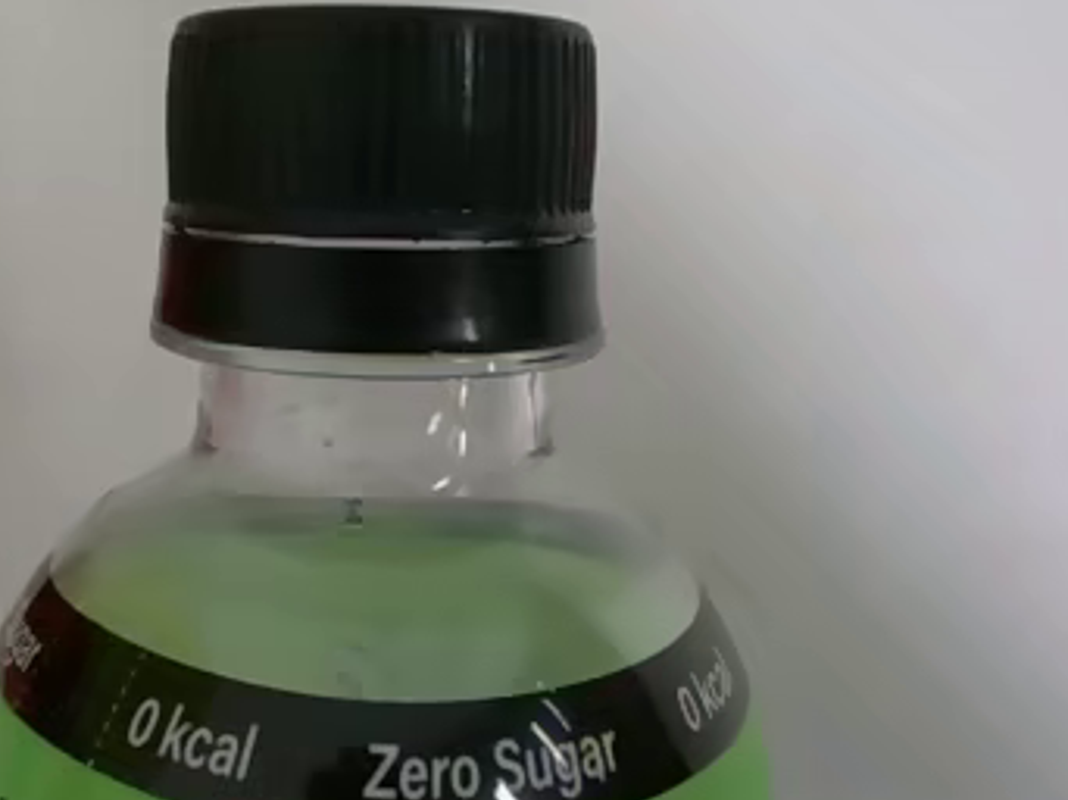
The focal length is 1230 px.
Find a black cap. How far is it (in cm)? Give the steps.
Position in the image: (298, 179)
Edges: (376, 355), (385, 9)
Apparent span = sqrt((385 - 376)^2 + (355 - 9)^2) = 346 px
Actual span: about 2.8 cm
Depth = focal length * actual span / apparent span = 1230 * 2.8 / 346 = 10.0 cm
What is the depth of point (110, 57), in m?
0.154
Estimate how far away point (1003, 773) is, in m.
0.153
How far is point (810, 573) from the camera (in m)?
0.152
